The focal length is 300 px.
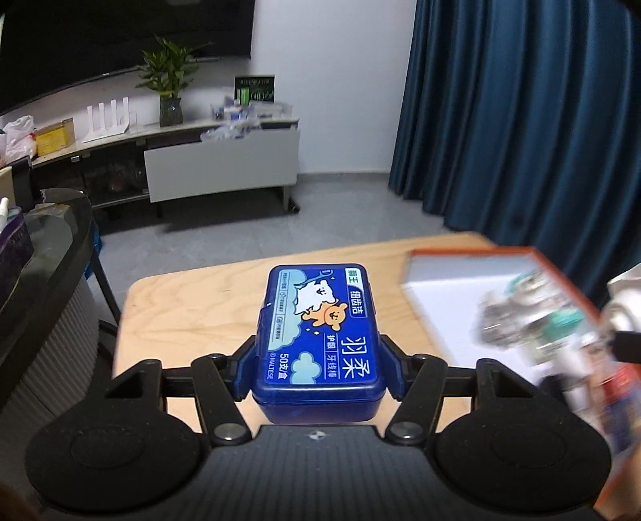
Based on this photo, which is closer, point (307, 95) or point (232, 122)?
point (232, 122)

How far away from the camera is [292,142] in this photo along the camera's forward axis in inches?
44.23

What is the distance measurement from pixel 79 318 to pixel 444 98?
1.710m

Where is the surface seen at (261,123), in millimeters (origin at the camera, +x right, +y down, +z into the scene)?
(-241, -617, 1100)

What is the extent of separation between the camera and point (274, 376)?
0.121m

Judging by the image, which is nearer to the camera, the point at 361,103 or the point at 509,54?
the point at 509,54

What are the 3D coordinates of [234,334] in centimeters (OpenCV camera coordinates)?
(-8.5, 6.0, 28.6)

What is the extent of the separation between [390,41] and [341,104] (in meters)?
0.513

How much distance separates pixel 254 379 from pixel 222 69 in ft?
5.192

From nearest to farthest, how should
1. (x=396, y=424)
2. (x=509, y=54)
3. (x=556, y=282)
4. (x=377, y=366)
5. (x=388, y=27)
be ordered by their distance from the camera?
(x=396, y=424) < (x=377, y=366) < (x=556, y=282) < (x=509, y=54) < (x=388, y=27)

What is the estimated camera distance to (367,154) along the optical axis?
5.866ft

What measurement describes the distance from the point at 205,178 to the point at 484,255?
1.024 metres

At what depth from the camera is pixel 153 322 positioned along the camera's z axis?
0.283 metres

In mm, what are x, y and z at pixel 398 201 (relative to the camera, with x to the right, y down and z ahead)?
(465, -432, 1707)

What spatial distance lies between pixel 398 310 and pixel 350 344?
0.710 feet

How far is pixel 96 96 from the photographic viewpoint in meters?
0.956

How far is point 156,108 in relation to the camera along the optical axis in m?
1.147

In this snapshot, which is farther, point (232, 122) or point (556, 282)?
point (232, 122)

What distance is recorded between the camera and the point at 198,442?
0.053 metres

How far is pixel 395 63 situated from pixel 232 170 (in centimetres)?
119.7

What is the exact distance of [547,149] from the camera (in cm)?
85.7

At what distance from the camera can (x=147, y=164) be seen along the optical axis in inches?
36.35

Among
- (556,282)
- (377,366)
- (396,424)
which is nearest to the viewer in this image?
(396,424)
